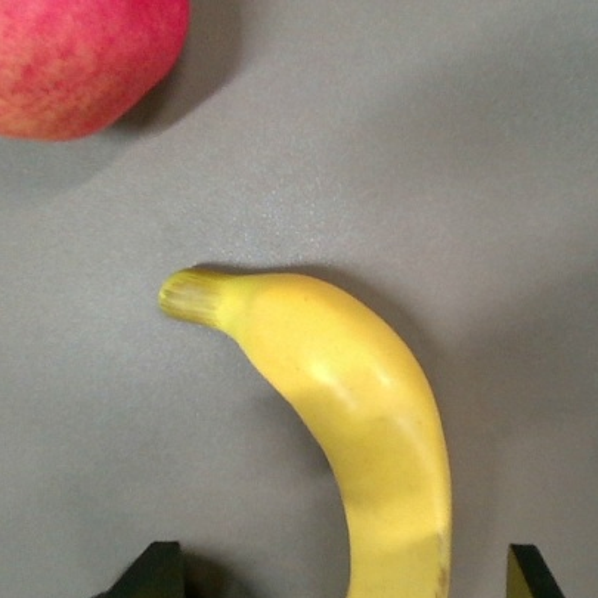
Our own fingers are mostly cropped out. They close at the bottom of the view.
<question>How far would my fingertips travel in a straight line to get to the banana at x=327, y=353?</question>
<answer>Looks like 2.5 inches.</answer>
<question>the move, not forward, that aims the claw at the apple at x=39, y=70?</question>
<answer>Approximately 2.6 inches left and 5.1 inches up.</answer>
